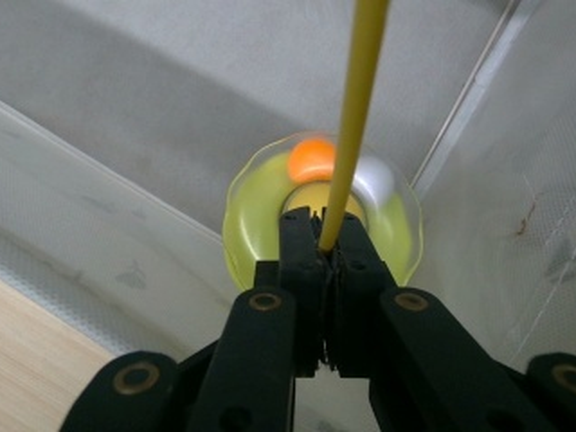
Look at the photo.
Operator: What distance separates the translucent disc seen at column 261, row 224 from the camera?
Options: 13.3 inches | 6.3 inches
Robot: 6.3 inches
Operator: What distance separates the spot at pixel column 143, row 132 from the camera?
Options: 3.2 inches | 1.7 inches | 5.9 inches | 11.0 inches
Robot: 11.0 inches
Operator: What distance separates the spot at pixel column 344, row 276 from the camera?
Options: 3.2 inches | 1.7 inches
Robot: 3.2 inches
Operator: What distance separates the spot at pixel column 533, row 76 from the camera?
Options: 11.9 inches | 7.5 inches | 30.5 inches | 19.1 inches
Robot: 7.5 inches
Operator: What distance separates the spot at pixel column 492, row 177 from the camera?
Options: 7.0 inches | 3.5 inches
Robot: 7.0 inches
